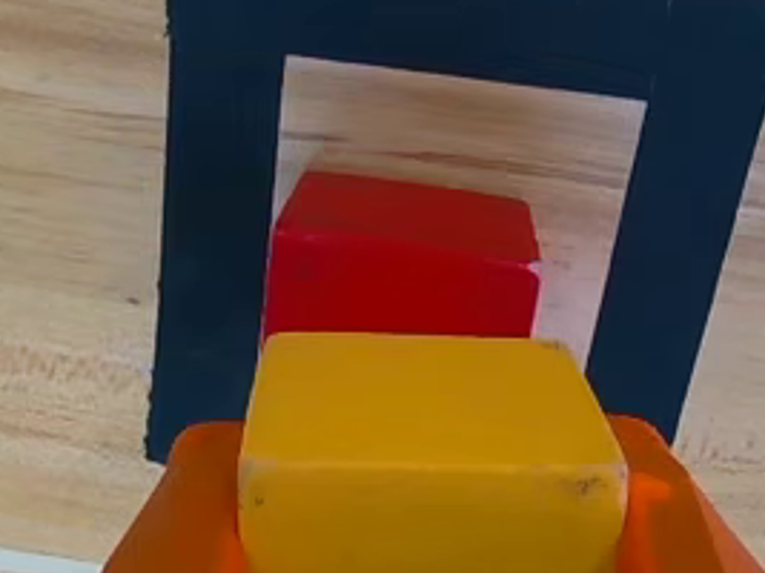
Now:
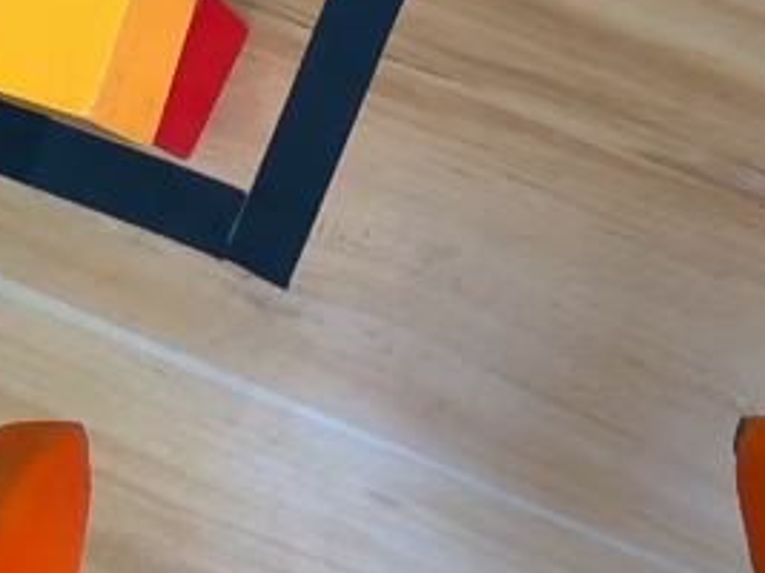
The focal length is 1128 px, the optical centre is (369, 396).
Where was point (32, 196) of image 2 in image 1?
hidden
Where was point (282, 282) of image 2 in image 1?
hidden
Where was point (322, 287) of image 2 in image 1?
hidden
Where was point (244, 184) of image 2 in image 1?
hidden
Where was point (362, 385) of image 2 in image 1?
out of view
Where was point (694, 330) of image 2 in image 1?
out of view
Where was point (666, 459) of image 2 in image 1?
out of view
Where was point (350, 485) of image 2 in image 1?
out of view
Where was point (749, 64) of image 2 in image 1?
out of view
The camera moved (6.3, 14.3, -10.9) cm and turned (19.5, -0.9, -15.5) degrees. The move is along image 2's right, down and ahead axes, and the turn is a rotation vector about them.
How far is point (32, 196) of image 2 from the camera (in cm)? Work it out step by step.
In image 1: hidden, so can't triangulate
Depth: about 31.9 cm
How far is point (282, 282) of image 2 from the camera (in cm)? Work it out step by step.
In image 1: hidden, so can't triangulate
Depth: about 31.0 cm
